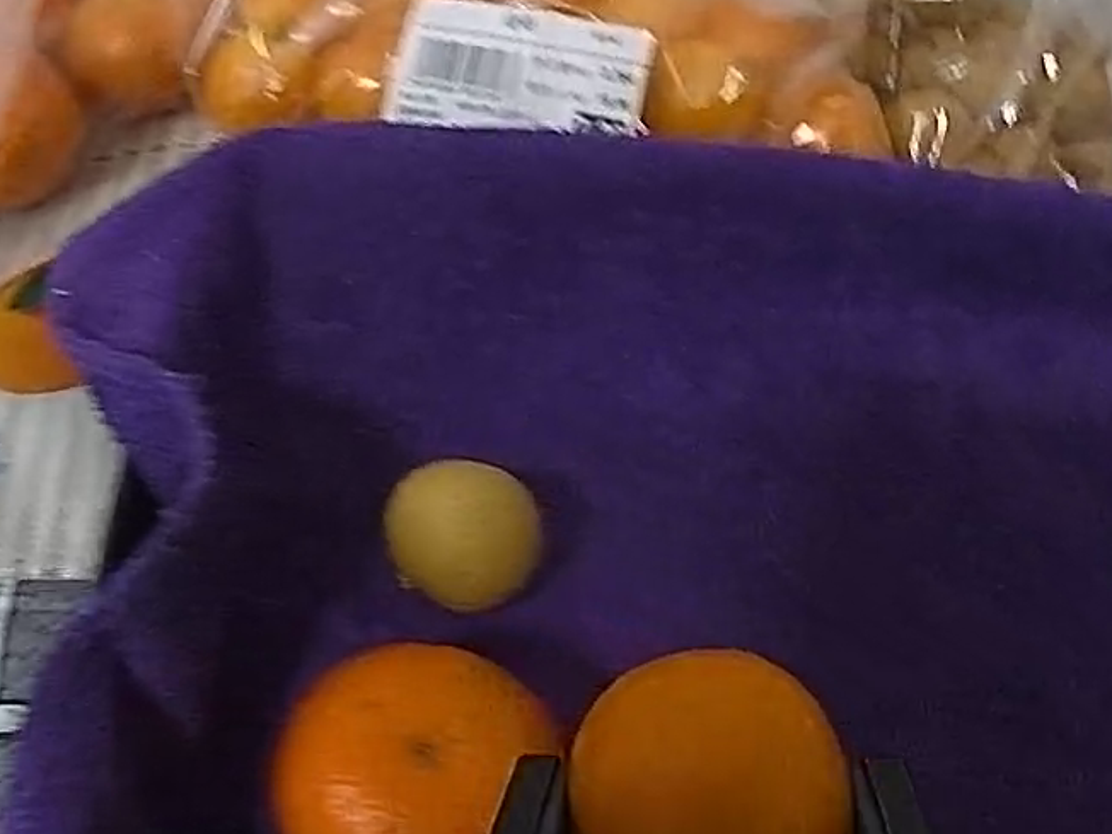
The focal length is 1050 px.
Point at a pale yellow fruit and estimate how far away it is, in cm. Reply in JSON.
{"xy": [464, 532], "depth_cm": 16.0}
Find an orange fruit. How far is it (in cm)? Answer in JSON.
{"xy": [398, 756], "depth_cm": 13.1}
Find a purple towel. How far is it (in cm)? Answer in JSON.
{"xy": [1013, 464], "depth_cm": 21.1}
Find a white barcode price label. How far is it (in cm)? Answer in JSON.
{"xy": [473, 63], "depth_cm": 21.4}
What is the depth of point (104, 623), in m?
0.12
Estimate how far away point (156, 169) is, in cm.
22.2
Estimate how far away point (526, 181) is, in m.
0.19
